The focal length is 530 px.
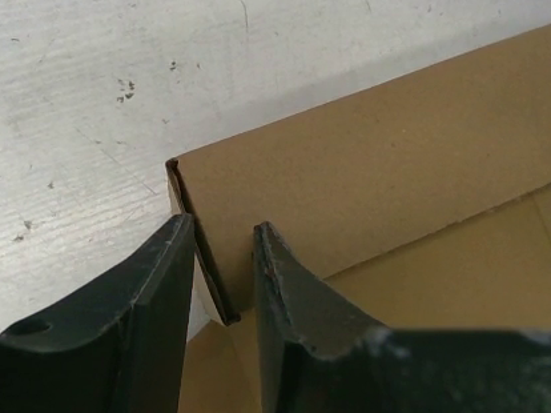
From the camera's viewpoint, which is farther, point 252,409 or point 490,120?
point 252,409

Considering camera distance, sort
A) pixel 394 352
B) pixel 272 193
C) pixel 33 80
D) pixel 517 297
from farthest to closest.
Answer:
pixel 517 297
pixel 33 80
pixel 272 193
pixel 394 352

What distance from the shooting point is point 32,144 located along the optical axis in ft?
0.753

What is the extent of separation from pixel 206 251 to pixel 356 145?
6.0 centimetres

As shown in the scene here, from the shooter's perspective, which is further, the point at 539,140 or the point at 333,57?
the point at 333,57

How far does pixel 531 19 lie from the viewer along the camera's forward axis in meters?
0.300

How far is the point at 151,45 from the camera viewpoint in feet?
0.813

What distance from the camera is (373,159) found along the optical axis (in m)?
0.174

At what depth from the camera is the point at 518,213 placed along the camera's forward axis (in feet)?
0.885

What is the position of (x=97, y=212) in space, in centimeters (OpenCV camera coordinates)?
(-8.0, 0.3, 23.3)

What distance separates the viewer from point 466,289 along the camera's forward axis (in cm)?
26.1

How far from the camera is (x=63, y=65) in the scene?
0.777ft

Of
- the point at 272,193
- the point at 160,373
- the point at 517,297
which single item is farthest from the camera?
the point at 517,297

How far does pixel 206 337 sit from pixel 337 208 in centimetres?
10.5

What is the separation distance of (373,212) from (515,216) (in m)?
0.132

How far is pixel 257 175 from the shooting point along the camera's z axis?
0.540ft

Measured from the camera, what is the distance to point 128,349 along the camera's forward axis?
0.071 metres

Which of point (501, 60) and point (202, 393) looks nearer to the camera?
point (501, 60)

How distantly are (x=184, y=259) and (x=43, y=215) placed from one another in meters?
0.129

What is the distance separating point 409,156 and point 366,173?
0.016 metres

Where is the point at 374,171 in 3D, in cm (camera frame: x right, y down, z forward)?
(3.2, -1.2, 17.3)

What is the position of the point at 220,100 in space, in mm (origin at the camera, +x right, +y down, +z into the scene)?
(-27, -52, 252)
